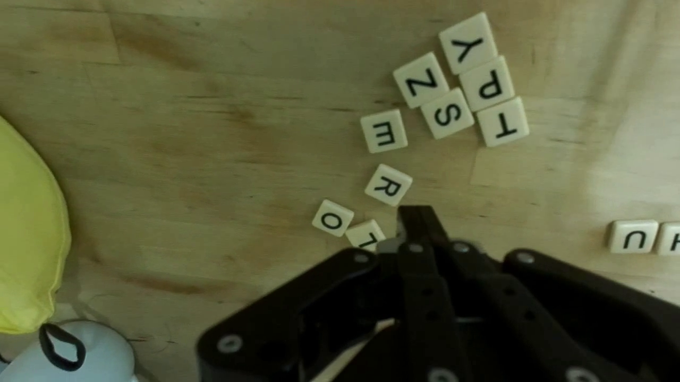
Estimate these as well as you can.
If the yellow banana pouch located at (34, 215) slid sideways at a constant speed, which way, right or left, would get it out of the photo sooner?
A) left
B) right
A)
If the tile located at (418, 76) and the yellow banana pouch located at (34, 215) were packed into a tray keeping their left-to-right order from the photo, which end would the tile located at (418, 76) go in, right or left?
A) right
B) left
A)
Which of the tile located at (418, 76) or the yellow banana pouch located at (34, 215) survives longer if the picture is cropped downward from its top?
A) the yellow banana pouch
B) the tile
A)
